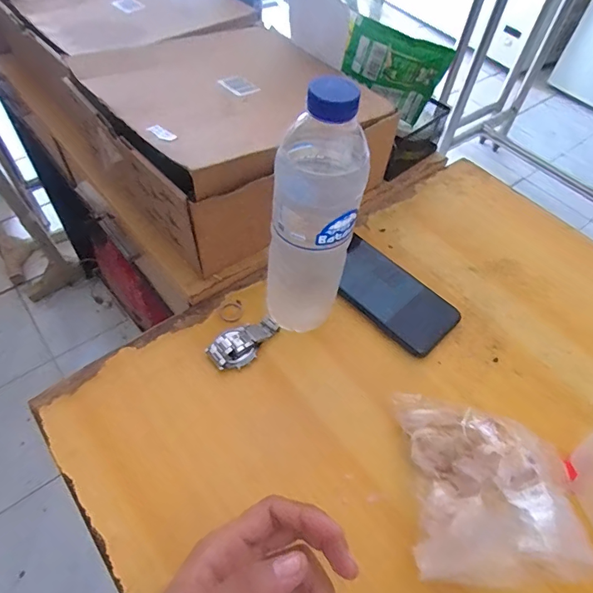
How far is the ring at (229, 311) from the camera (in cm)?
42.4
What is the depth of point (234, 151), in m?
0.425
